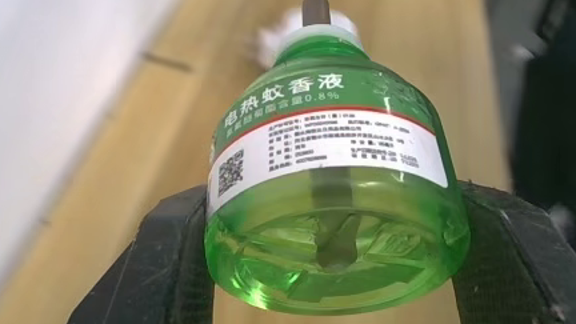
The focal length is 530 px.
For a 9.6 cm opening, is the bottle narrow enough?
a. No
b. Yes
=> b
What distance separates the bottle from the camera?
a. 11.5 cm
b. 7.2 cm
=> b
